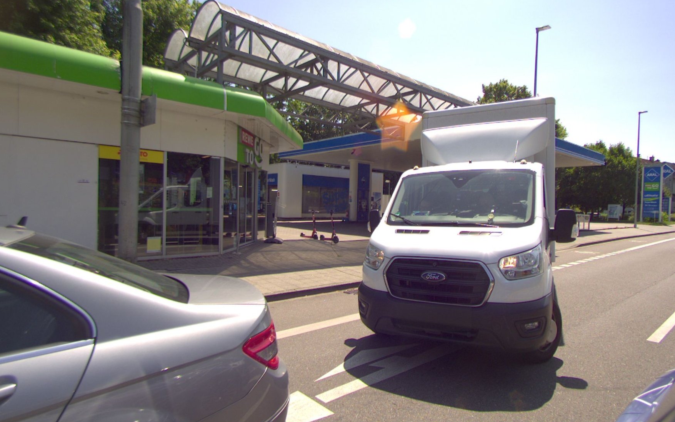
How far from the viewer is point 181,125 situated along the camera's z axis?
8969 millimetres

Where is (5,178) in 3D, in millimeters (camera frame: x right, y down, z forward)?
(-6045, -573, 7010)

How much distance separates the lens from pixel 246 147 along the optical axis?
1132 centimetres

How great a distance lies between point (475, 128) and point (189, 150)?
21.2ft

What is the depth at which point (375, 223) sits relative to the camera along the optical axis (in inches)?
202

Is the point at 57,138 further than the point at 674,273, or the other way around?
the point at 674,273

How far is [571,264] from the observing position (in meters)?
11.4

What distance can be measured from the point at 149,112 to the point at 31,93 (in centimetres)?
226

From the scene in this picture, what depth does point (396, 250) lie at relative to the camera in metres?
3.86

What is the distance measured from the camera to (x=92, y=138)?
25.7 feet

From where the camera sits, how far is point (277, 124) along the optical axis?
33.4 ft

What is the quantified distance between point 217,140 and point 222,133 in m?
0.22

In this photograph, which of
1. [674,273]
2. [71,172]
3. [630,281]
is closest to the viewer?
[71,172]

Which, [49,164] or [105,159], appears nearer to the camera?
[49,164]

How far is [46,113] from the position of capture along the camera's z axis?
24.1 ft

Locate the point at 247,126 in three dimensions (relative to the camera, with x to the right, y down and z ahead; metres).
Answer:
(-2.47, -2.23, 10.50)

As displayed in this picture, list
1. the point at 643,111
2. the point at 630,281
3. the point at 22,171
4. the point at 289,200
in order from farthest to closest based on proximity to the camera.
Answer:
the point at 643,111 > the point at 289,200 > the point at 630,281 > the point at 22,171

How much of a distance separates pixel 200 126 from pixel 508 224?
7654 mm

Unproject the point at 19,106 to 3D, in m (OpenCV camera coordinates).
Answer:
(-5.86, -1.86, 7.08)

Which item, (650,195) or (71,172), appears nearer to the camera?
(71,172)

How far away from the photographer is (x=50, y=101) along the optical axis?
7.37 metres

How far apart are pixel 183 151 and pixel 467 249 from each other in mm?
7483

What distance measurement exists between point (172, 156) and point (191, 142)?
1.79ft
